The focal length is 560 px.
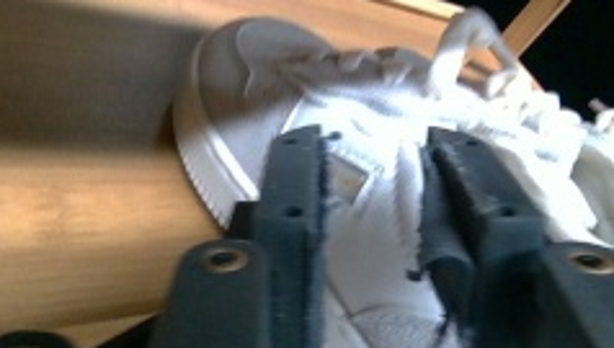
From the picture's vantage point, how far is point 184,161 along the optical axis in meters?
0.174

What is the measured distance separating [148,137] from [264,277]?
0.402 feet

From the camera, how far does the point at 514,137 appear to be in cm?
13.2

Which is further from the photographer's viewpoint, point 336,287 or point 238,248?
point 336,287

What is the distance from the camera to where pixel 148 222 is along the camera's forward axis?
0.159 m

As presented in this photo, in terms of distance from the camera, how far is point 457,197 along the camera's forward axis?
0.085 meters

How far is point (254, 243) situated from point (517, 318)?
3.7cm

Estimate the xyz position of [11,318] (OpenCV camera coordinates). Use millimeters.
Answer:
(-64, 31, 124)

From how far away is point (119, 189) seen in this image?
0.161m

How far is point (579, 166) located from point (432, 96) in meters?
0.041

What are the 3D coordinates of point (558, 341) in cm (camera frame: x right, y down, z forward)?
(2.9, 1.9, 6.5)

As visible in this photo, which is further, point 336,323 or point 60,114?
point 60,114

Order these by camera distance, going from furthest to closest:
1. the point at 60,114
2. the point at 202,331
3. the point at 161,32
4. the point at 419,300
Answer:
the point at 161,32, the point at 60,114, the point at 419,300, the point at 202,331

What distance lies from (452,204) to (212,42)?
11.7cm

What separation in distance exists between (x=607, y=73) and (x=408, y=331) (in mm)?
1187

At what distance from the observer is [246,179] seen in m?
0.152

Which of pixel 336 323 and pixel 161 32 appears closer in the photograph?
pixel 336 323

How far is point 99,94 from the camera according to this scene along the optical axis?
180 mm

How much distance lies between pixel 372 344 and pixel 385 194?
1.15 inches

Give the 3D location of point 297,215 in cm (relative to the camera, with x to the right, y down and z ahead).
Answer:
(-0.1, 0.6, 7.9)

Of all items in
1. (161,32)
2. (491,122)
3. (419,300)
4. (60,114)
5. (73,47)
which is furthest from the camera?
(161,32)

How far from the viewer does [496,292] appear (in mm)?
75

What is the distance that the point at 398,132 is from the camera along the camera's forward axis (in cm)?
12.4
